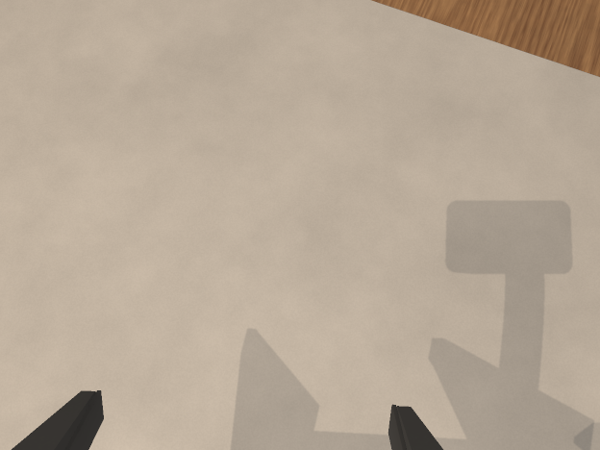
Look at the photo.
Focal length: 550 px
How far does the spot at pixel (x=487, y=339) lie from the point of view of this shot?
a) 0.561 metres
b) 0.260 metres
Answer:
b
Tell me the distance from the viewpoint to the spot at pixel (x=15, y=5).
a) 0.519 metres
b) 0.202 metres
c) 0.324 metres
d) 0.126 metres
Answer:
c
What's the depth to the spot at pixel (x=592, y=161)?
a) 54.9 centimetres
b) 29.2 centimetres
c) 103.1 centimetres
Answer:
b
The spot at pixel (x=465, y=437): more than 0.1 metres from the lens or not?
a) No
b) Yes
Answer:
b
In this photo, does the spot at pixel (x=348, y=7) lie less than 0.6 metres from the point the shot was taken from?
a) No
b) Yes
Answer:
b
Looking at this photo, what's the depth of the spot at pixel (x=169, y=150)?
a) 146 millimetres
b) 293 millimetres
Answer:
b
